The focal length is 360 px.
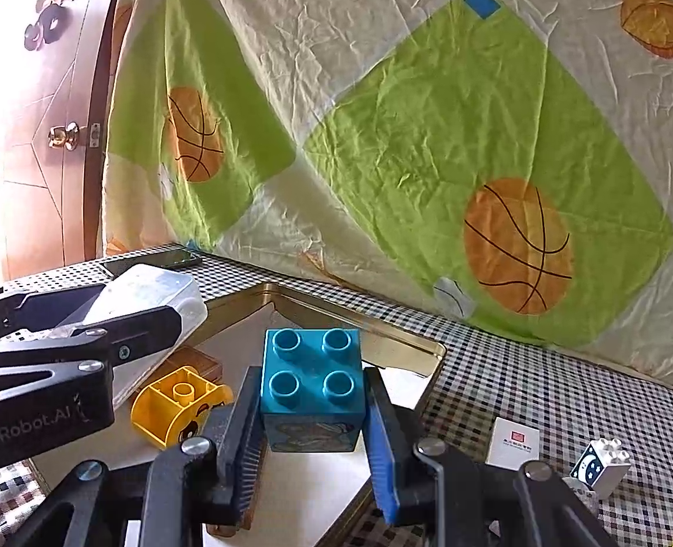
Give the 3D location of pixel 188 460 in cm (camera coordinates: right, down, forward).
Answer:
(-3.2, 4.1, 6.7)

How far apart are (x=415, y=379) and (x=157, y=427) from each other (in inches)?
8.63

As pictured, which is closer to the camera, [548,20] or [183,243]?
[548,20]

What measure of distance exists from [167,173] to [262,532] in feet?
1.93

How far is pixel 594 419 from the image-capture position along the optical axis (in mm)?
286

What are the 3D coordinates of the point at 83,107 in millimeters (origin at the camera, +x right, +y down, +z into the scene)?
(-533, -364, 576)

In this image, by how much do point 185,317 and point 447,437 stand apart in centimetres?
21.6

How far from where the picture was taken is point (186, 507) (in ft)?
0.18

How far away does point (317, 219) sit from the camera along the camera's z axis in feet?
1.68

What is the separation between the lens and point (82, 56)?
55.1 centimetres

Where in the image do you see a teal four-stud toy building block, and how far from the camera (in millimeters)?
[312,379], 104 millimeters

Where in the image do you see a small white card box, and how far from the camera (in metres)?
(512, 444), 0.215 metres

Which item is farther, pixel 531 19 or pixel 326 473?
pixel 531 19

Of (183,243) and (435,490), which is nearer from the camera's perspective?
(435,490)

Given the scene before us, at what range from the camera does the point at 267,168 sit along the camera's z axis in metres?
0.52

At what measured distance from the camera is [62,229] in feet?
2.24

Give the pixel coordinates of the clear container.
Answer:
(153, 297)

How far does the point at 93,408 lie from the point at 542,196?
0.45 m

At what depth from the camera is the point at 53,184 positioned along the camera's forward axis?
666 mm

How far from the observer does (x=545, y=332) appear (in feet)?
1.35
